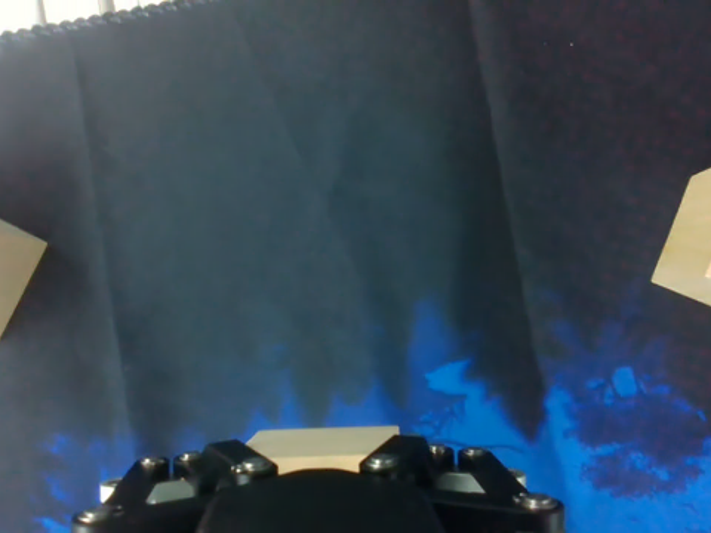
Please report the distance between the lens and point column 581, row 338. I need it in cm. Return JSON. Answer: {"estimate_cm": 34.7}
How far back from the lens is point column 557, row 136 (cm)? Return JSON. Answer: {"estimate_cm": 35.5}
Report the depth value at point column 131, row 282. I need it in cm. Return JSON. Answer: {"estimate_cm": 35.8}
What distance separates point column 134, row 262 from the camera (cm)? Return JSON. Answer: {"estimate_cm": 35.9}
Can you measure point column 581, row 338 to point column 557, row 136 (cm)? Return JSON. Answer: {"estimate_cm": 10.5}
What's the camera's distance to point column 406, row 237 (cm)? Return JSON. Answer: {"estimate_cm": 35.4}
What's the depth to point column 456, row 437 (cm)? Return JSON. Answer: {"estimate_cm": 34.7}
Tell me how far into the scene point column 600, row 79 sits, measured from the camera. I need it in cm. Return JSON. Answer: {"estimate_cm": 35.6}
